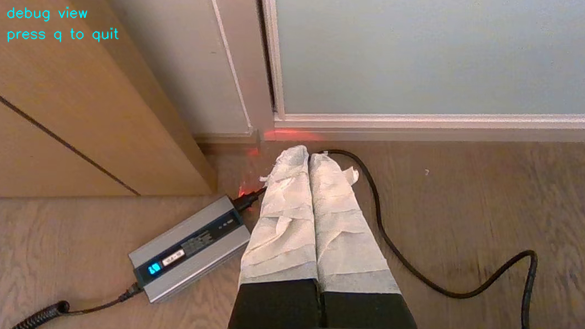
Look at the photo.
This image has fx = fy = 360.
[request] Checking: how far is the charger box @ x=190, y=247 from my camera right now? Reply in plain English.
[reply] Looking through the camera, the charger box @ x=190, y=247 is about 658 millimeters away.
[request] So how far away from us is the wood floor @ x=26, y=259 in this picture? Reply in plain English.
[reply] The wood floor @ x=26, y=259 is at a depth of 709 millimeters.
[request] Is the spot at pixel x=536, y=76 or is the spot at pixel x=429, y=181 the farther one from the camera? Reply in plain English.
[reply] Looking at the spot at pixel x=536, y=76 and the spot at pixel x=429, y=181, the one further back is the spot at pixel x=429, y=181.
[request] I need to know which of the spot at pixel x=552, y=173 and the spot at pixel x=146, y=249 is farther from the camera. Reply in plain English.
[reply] When the spot at pixel x=552, y=173 and the spot at pixel x=146, y=249 are compared by camera distance, the farther is the spot at pixel x=552, y=173.
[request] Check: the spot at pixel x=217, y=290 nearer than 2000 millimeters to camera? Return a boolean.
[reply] True
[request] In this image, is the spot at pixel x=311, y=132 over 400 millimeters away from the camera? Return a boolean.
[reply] True
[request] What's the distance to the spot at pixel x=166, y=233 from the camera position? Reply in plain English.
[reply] The z-distance from the camera to the spot at pixel x=166, y=233 is 667 millimeters.
